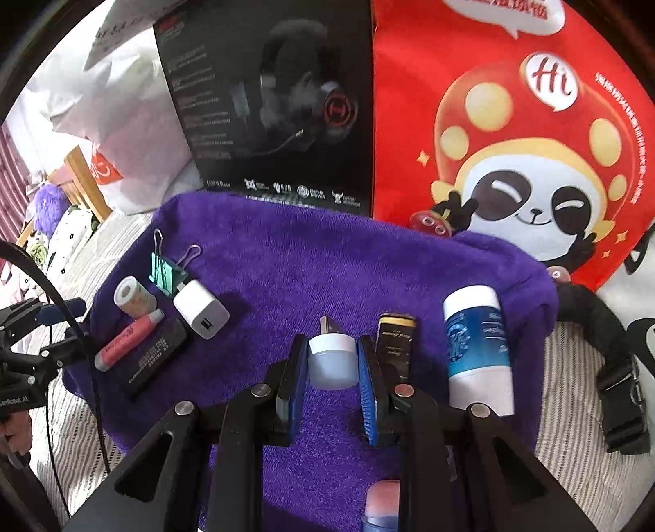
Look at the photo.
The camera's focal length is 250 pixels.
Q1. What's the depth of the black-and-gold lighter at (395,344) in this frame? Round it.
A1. 14 cm

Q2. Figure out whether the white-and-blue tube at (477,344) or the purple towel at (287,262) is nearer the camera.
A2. the white-and-blue tube

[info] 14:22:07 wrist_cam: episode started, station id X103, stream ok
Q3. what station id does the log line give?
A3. X103

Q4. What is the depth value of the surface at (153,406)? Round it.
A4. 13 cm

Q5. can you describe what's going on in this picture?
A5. a bunch of small items, like a binder clip, a pink pen and a blue and white bottle, are laid out on a purple towel over a striped bed cover. behind them are a black box with a headset on it and a red bag with a cartoon panda in a mushroom hat. a black gripper reaches in from the bottom.

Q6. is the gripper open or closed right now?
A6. it's open.

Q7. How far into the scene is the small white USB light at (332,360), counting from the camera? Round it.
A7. 10 cm

